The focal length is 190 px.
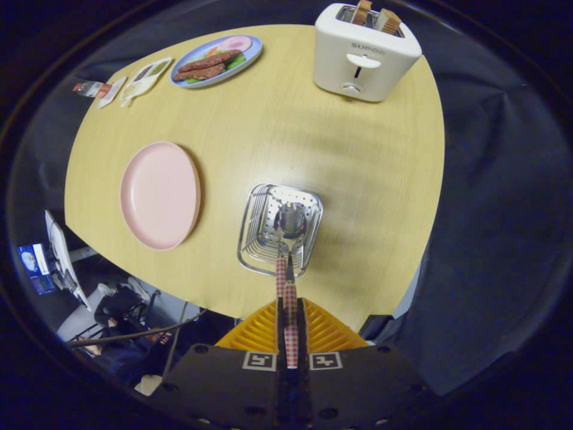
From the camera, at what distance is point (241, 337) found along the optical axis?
0.082 meters

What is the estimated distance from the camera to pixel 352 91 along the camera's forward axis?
215 mm

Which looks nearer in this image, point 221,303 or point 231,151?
point 231,151

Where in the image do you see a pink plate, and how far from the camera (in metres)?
[159,194], 0.302 metres

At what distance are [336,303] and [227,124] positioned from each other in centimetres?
41.1

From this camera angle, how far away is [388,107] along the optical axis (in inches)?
10.01

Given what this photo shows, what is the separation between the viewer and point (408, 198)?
275 millimetres

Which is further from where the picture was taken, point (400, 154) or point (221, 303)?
point (221, 303)

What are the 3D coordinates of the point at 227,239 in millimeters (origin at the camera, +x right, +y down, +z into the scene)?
(-99, 47, 307)

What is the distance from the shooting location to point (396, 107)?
252 millimetres

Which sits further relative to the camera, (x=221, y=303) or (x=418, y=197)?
(x=221, y=303)

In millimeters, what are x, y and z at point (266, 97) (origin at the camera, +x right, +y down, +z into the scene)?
(-38, -235, 272)

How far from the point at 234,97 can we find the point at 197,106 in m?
0.077

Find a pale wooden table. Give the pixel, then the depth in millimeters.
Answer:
(280, 131), 280 millimeters

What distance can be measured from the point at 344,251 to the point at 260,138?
0.248 meters

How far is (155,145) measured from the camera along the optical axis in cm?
26.9

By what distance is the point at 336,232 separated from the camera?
292mm

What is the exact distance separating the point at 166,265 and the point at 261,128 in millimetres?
347

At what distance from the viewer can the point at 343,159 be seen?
0.911ft
